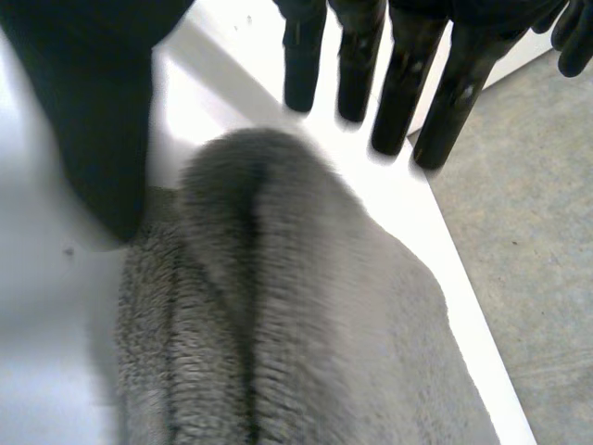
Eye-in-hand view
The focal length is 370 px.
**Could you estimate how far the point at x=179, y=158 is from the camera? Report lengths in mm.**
About 212 millimeters from the camera.

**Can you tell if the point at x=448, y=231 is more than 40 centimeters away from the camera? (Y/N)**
Y

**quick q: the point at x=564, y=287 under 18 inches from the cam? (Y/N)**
N

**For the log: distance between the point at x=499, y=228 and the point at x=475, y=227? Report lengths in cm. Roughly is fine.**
Best guess: 4 centimeters.

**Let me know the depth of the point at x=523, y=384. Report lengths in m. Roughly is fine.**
The camera is 0.58 meters from the point at x=523, y=384.

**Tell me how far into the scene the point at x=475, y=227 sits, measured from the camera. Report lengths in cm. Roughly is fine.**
The depth is 72 centimeters.

